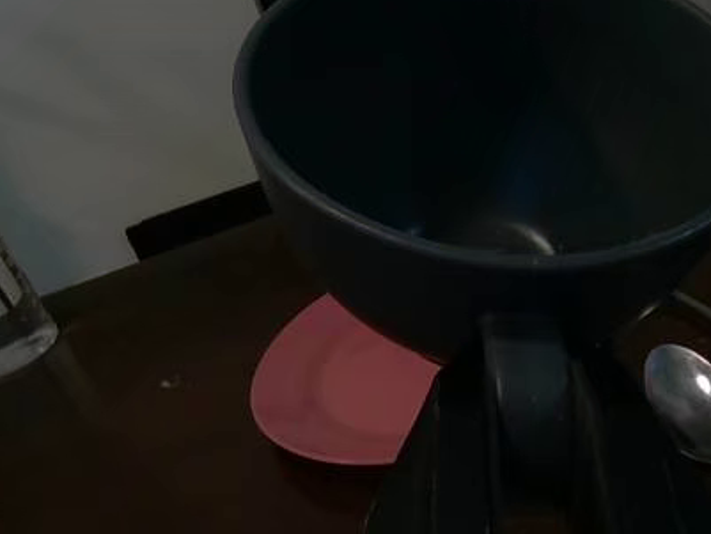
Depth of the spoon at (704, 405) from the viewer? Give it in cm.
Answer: about 29.1cm
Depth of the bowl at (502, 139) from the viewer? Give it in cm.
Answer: about 16.8cm
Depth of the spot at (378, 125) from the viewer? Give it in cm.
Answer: about 16.0cm
